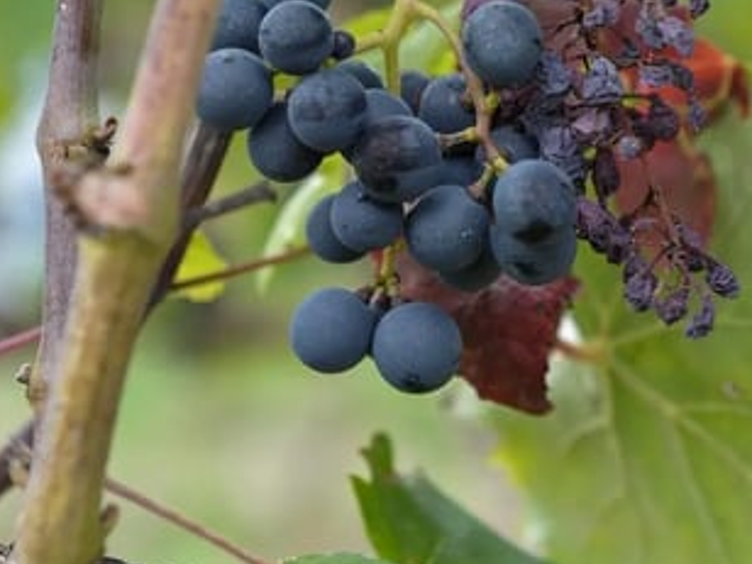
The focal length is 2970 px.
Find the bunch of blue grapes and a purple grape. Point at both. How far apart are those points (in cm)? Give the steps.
Bunch of blue grapes: pixel (394, 162), depth ≈ 47.9 cm
Purple grape: pixel (416, 347), depth ≈ 49.4 cm
Gap in the image plane ≈ 3.1 cm
Depth gap = 49.4 − 47.9 = 1.5 cm
Straight-line distance = √(gap in the image plane² + depth gap²) = √(3.1² + 1.5²) = 3.4 cm
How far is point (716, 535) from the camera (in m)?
0.681
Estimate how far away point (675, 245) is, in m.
0.506
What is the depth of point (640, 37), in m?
0.501
